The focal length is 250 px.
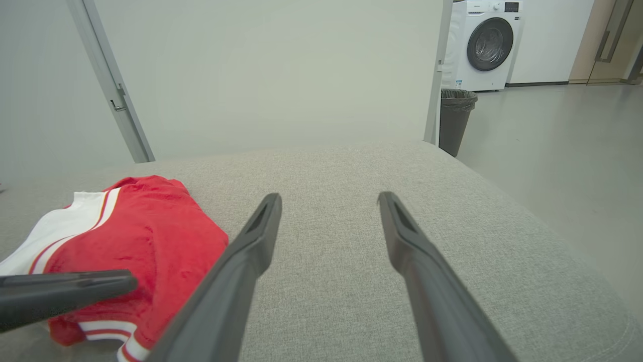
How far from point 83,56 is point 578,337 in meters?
1.085

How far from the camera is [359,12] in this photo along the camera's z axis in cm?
65.9

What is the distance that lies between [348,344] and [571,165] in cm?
173.5

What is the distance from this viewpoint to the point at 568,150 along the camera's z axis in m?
1.448

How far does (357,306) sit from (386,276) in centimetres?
4.2

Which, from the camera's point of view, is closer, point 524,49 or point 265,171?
point 265,171

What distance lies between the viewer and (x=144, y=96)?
0.719 metres

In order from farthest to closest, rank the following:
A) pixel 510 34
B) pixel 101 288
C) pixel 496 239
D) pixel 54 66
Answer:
pixel 510 34 → pixel 54 66 → pixel 496 239 → pixel 101 288

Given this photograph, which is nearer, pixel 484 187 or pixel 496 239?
pixel 496 239

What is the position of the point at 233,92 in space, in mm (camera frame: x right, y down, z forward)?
(-261, -261, 734)

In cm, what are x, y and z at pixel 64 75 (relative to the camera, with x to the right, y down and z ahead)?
(-72.8, -29.8, 66.4)

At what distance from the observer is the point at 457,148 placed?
121.5cm

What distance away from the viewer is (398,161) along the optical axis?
1.471 ft

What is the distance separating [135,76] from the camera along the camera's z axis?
691 mm

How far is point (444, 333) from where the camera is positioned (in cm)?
5.7

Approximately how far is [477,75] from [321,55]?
8.669 ft

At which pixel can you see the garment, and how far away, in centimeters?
(145, 236), 21.9 centimeters

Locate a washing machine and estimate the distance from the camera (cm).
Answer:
(487, 43), 244.6 cm

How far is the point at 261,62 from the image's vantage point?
0.700 meters

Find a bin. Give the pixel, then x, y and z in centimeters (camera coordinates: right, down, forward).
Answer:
(455,118), at (62.0, -28.8, 114.3)
